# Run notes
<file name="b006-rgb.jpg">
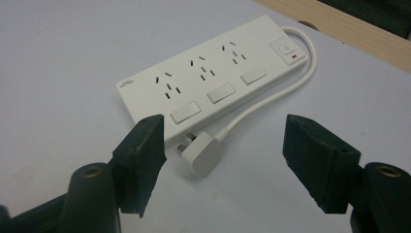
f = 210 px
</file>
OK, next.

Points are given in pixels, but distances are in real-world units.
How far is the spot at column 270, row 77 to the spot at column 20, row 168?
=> 27.6 centimetres
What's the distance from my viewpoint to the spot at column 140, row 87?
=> 22.6 centimetres
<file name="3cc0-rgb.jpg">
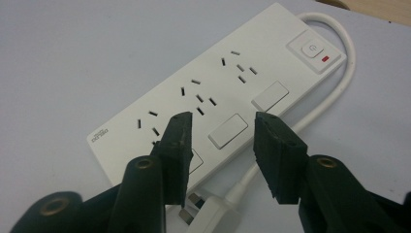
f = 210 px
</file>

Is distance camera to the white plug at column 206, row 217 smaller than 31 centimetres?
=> yes
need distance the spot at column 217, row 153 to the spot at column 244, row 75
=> 6.9 centimetres
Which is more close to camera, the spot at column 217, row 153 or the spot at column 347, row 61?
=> the spot at column 217, row 153
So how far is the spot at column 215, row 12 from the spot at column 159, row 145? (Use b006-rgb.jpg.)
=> 27.6 centimetres
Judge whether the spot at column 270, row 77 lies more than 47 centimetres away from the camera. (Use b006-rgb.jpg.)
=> no
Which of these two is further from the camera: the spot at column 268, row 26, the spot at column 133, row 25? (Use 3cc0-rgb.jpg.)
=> the spot at column 133, row 25
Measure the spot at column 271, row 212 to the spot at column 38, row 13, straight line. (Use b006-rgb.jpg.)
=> 39.5 centimetres
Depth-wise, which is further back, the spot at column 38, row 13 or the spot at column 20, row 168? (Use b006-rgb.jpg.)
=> the spot at column 38, row 13
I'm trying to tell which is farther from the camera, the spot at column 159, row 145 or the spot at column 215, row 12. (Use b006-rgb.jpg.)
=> the spot at column 215, row 12
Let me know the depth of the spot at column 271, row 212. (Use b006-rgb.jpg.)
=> 20.3 centimetres
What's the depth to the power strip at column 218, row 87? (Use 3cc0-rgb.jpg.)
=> 17.4 centimetres
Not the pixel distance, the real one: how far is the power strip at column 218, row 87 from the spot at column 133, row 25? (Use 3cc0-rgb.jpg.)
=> 13.7 centimetres
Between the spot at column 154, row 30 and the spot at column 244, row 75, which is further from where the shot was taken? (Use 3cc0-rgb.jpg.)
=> the spot at column 154, row 30
